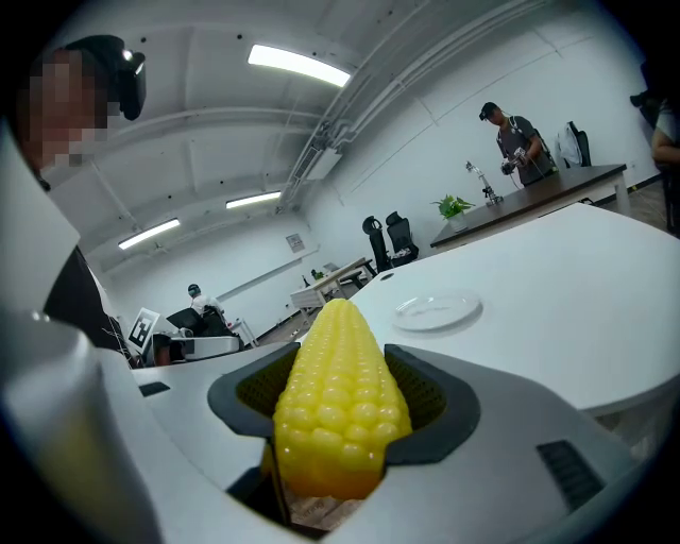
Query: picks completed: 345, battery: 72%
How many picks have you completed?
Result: 345 picks
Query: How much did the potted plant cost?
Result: I can't tell the plant's price from a photo.
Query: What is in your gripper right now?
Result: I'm holding a yellow ear of corn between my gripper's jaws.
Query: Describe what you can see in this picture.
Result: My gripper holds a yellow ear of corn near a white table with a plate on it, in a white-walled room with several people, office chairs, a potted plant and a dark-topped table.
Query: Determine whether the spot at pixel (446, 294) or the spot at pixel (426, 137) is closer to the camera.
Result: The spot at pixel (446, 294).
